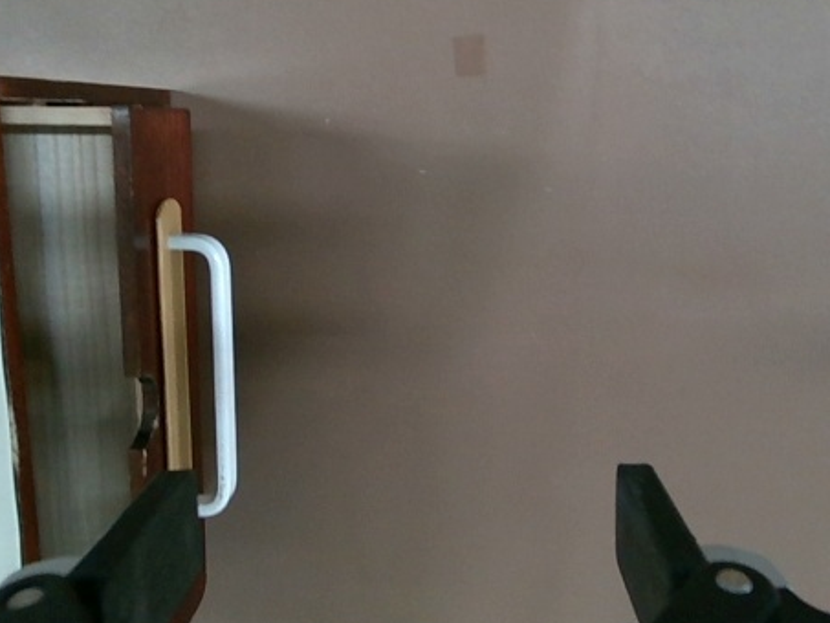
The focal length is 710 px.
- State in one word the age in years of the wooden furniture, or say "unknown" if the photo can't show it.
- Unknown
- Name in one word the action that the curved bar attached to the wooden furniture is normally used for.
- Pulling
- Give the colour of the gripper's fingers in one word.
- Black
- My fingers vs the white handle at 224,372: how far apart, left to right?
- 12.1 cm left
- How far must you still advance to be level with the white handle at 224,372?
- 24.4 cm
